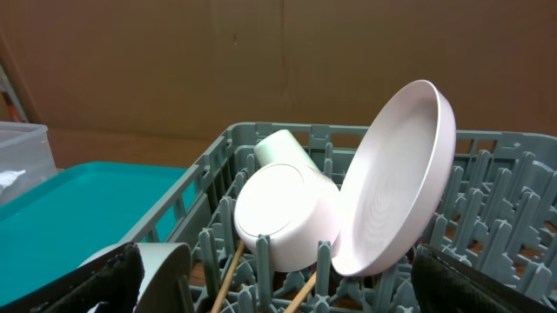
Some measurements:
Query: Relative to the gripper, how far over to the left or right is the chopsticks at pixel x=228, y=278?
Result: 4.9 cm to the left
Query: What lateral offset do the fingertips have to make up to be aligned with the bowl at pixel x=283, y=217?
Result: 0.6 cm to the right
Query: distance left right from fingers to the cup at pixel x=283, y=148?
Result: 0.7 cm to the right
Query: Side of the pink plate at pixel x=399, y=191 with respect to the end effector: left or right?
Result: right
Query: Measure how far the chopsticks at pixel x=228, y=278 sits above or below the gripper's centerline in the wrist view.
Result: 16.1 cm down
